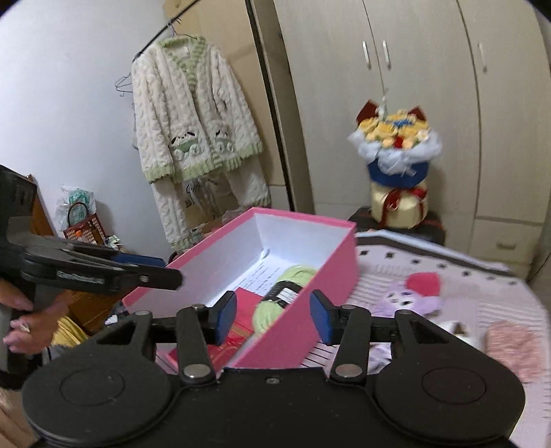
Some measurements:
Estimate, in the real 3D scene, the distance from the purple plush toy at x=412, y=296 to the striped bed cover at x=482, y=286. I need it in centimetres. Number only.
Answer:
17.8
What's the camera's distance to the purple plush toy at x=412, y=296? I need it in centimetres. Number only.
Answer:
30.4
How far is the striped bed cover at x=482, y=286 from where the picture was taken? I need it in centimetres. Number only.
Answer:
32.9
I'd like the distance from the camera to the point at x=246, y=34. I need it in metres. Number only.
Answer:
0.937
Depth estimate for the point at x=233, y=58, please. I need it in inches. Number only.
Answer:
40.8
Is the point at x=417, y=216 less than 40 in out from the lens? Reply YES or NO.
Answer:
YES
